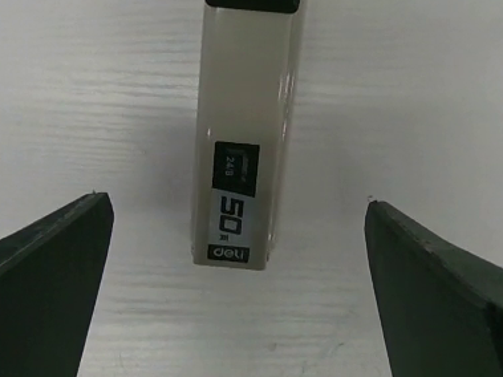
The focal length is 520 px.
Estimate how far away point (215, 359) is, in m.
0.204
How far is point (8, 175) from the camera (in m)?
0.195
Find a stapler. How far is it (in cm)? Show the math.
Location: (243, 158)
Opposite edges: (202, 40), (299, 49)
Apparent size = sqrt((299 - 202)^2 + (49 - 40)^2) = 97 px
Real size: about 2.7 cm
Distance = focal length * real size / apparent size = 520 * 2.7 / 97 = 14.5 cm
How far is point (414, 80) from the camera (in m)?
0.192
